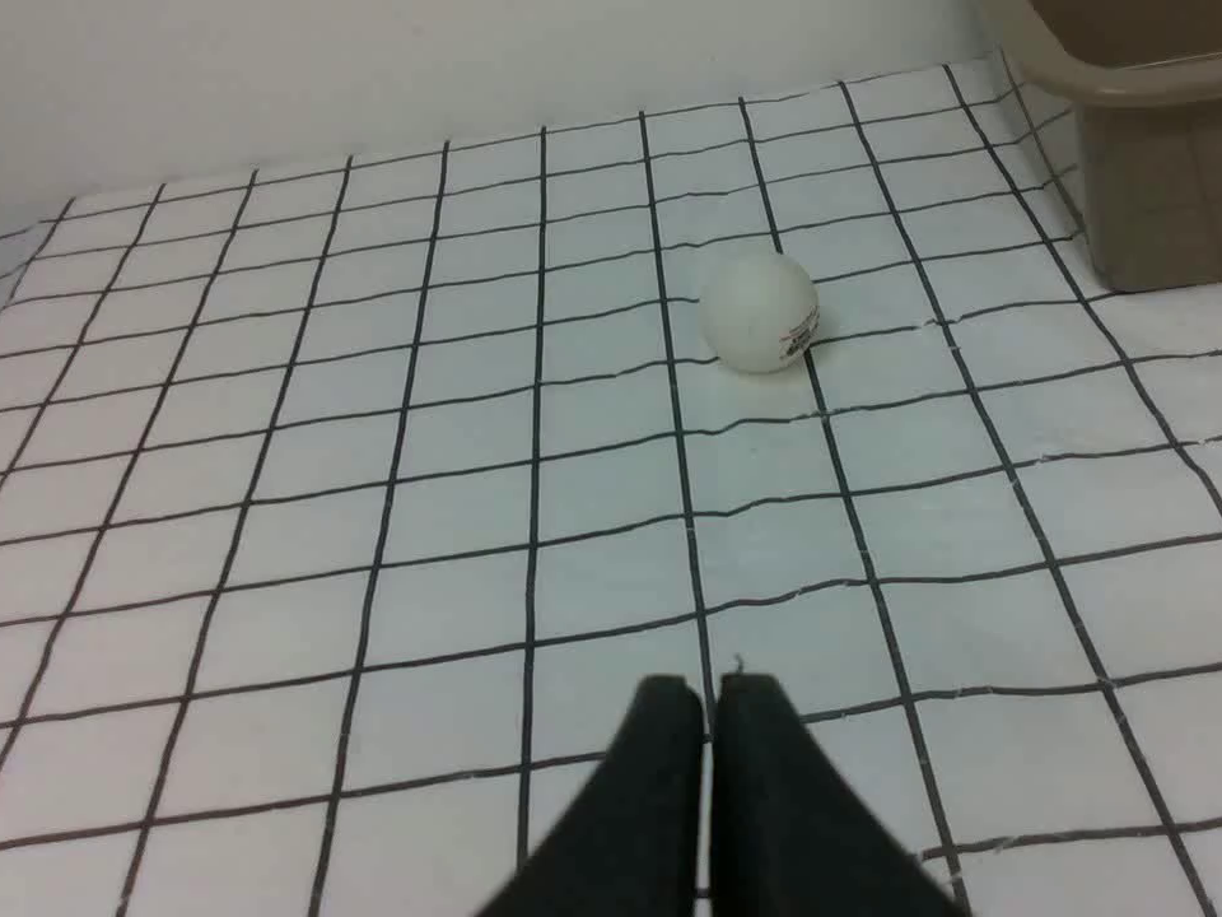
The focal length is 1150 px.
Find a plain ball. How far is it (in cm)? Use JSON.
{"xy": [759, 301], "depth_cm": 36.6}
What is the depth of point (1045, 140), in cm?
42.5
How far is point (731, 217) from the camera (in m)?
0.47
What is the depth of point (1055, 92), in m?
0.33
